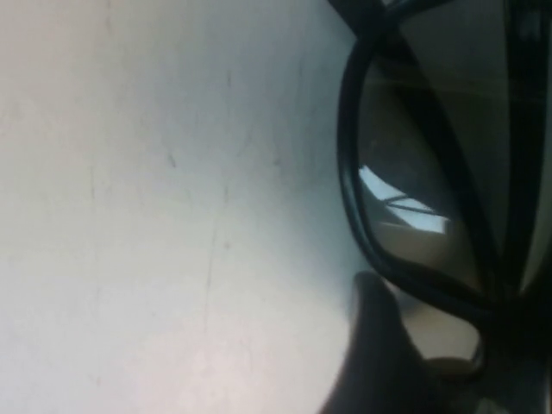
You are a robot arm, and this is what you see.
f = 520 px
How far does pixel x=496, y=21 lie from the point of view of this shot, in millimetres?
114mm.

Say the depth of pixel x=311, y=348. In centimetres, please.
13.9cm.

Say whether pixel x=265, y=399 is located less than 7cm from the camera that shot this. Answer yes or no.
No.

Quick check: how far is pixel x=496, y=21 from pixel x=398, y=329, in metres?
0.073m.

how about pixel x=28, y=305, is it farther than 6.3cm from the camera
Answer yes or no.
Yes.

